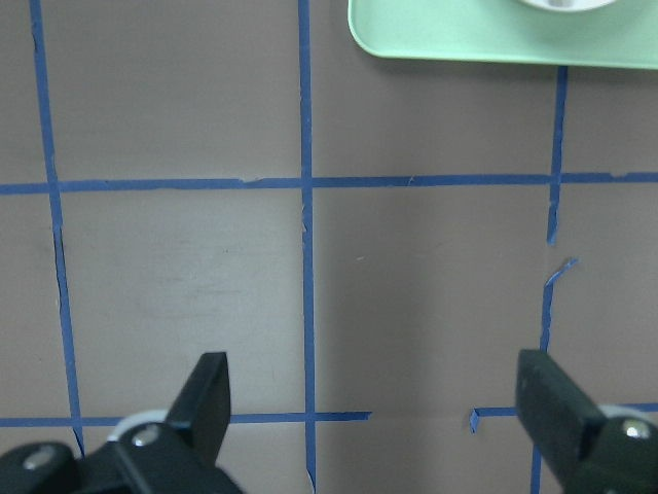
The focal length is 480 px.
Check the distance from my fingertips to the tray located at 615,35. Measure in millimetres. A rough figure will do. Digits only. 435
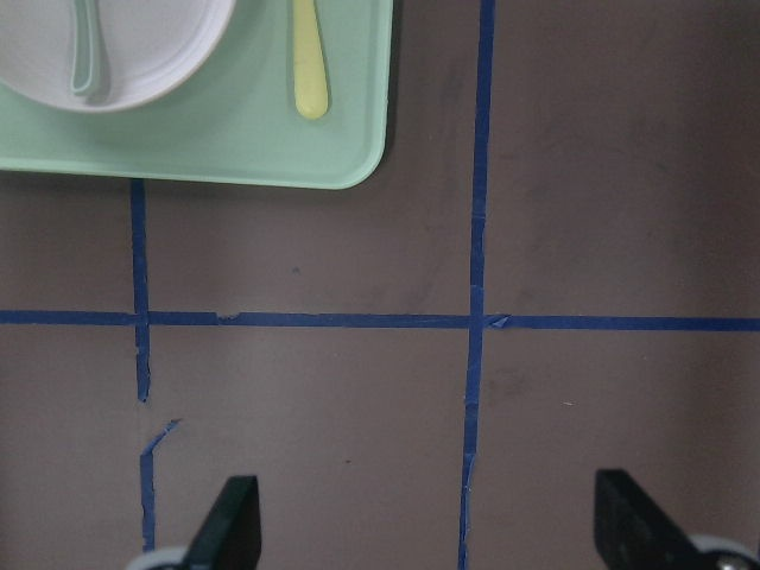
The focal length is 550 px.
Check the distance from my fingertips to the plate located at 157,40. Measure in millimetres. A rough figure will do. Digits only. 352
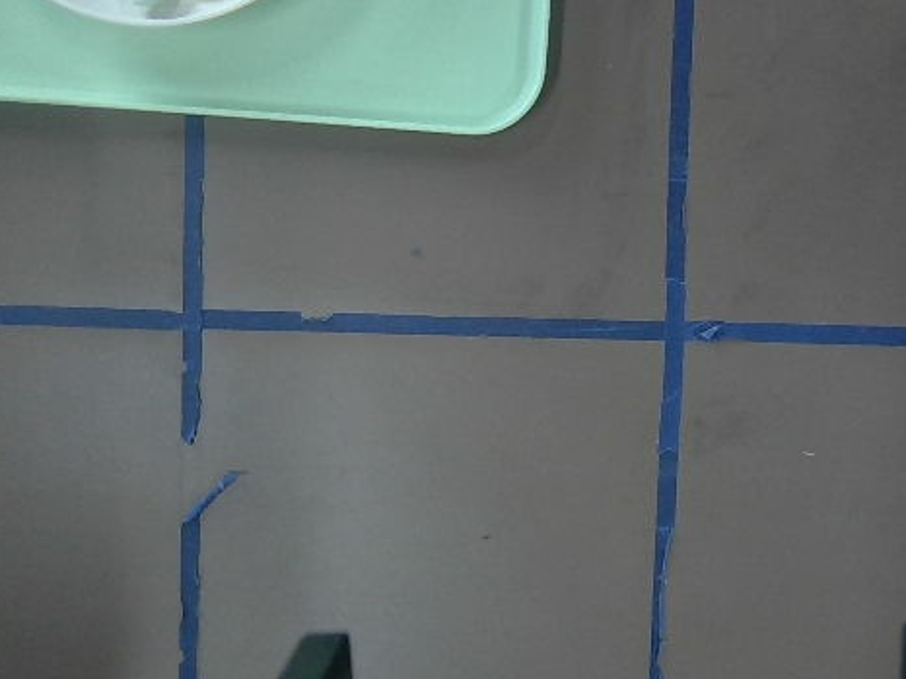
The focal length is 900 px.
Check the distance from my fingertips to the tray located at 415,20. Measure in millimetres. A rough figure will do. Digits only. 364
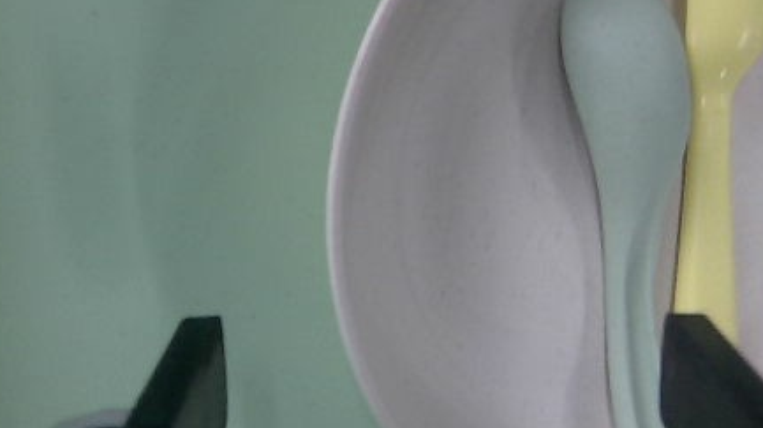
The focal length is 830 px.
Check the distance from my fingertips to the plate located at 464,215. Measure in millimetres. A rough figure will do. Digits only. 51
